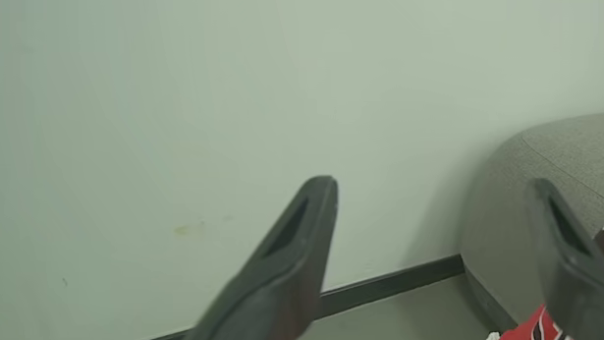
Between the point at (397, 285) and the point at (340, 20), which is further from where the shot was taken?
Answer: point at (397, 285)
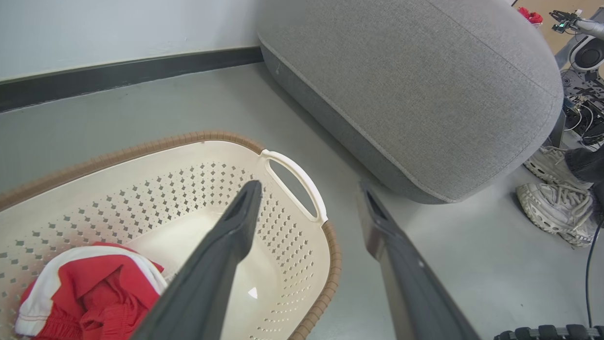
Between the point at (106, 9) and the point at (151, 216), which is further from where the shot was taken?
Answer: point at (106, 9)
